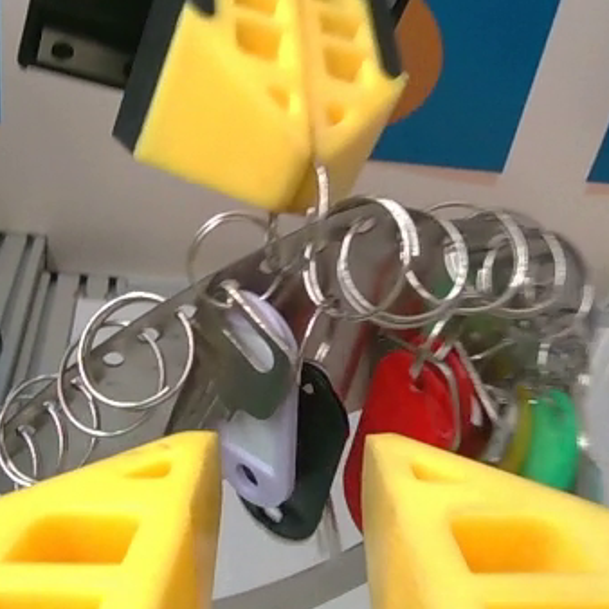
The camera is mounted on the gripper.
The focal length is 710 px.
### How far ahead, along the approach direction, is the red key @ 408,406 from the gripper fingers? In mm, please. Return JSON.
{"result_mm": 32}

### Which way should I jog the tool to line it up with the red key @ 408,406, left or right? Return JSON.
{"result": "right"}

